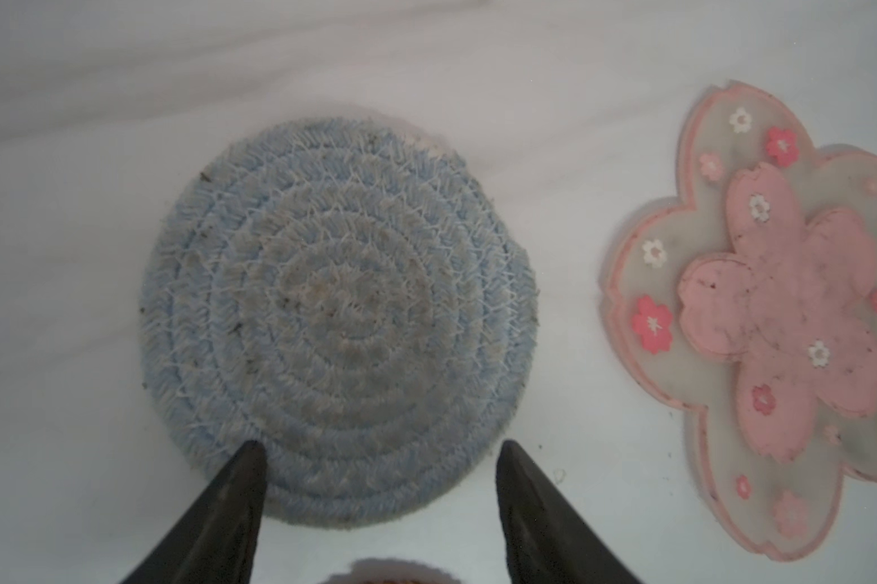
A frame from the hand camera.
[INFO] the grey woven coaster at <340, 297>_width (millimeters): 112
[INFO] front-most of the translucent pink flower coaster at <761, 285>, the grey woven coaster at <340, 297>: grey woven coaster
[INFO] point-to-point distance the grey woven coaster at <340, 297>–the translucent pink flower coaster at <761, 285> (millimeters): 156
